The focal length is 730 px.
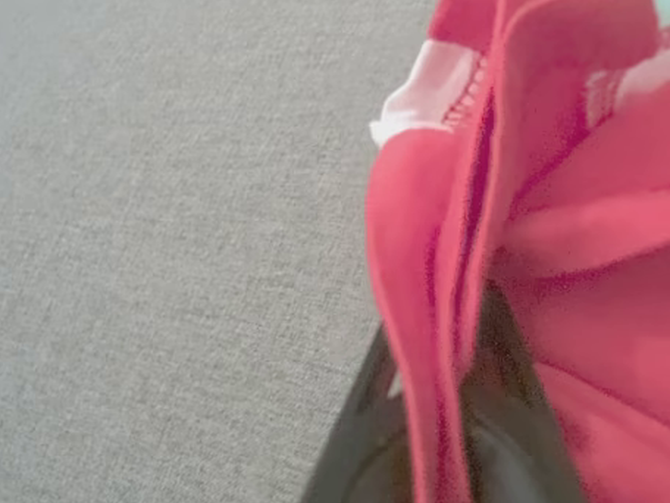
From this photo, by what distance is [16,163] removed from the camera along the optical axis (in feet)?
1.016

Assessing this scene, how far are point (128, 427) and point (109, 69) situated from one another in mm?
157

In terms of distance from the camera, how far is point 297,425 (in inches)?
7.34

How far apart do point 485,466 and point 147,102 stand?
24.0 cm

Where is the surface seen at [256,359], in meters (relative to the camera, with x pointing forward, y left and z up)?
(0.202, 0.021, -0.029)

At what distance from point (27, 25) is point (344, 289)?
0.255 meters

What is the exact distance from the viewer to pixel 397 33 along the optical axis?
229 millimetres

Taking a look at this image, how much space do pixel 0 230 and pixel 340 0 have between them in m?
0.156

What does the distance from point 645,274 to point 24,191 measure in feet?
0.796

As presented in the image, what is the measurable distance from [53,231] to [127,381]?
7.8cm

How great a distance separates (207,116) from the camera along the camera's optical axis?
0.260 metres

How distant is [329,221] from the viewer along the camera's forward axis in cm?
20.8

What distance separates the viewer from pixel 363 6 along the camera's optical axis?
0.245 meters

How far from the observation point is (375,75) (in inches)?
8.83

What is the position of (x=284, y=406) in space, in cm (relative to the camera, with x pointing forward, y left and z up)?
(19.1, 1.3, -4.0)

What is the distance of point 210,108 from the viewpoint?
261mm

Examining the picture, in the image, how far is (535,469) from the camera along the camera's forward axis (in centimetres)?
6.7

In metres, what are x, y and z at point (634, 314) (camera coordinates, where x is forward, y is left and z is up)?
(0.136, -0.059, -0.012)
